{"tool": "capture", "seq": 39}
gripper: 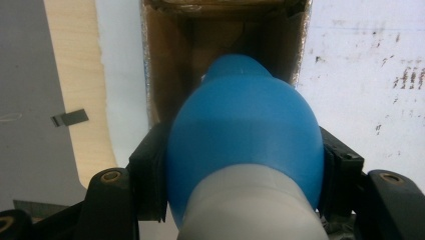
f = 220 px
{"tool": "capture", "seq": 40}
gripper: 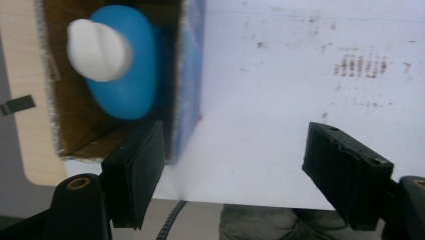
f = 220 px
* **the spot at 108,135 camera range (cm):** 23.3
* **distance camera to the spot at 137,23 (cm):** 14.9
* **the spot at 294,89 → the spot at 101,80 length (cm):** 26.4
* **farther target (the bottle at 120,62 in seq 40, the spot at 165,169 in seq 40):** spot at 165,169 in seq 40
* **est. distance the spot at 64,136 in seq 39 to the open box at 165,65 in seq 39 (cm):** 115.0
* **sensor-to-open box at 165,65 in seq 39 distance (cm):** 18.0
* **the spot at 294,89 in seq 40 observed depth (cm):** 31.9
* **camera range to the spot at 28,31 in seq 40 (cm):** 32.3
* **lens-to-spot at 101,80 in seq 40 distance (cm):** 13.6
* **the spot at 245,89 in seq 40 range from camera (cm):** 32.1
